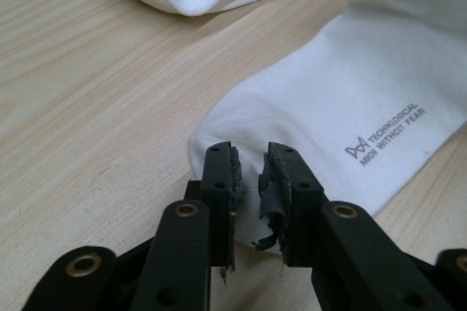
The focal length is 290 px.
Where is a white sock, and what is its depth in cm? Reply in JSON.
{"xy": [365, 99], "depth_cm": 12.6}
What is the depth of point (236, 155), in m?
0.094
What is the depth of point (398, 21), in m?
0.145
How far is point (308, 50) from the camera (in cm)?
14.9
